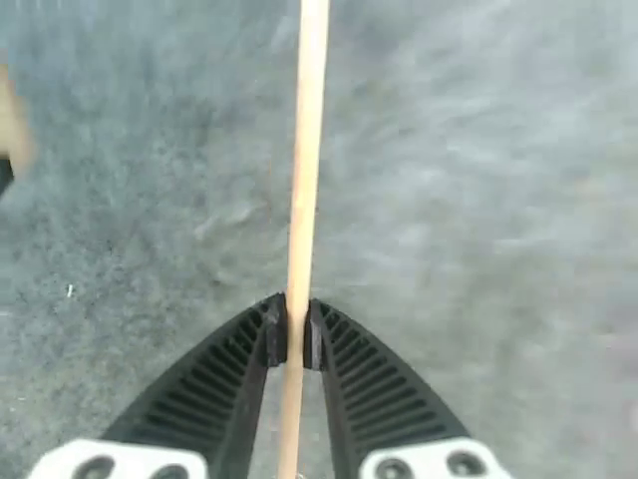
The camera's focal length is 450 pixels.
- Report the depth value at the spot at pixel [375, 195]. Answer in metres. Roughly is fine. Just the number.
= 0.16
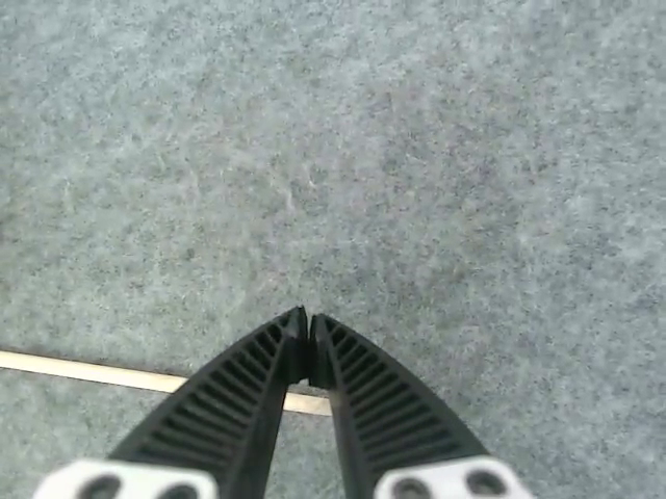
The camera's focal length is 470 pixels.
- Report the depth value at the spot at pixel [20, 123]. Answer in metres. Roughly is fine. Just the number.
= 0.21
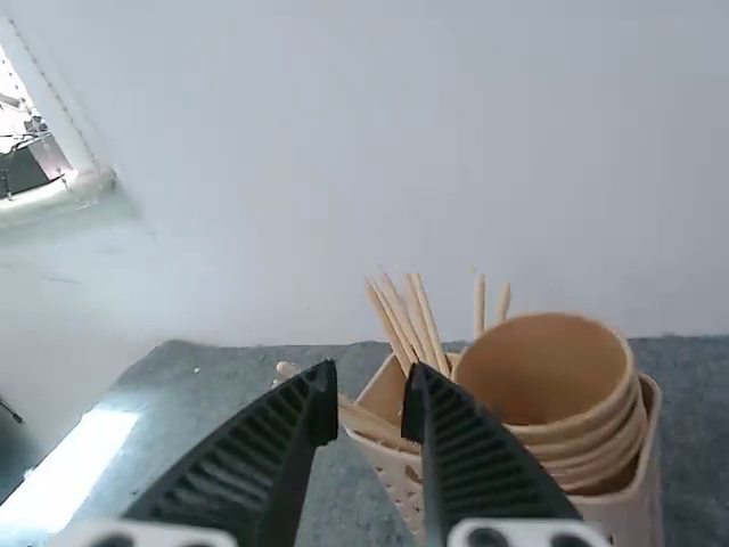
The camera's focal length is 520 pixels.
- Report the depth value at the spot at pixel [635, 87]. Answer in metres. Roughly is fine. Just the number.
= 0.36
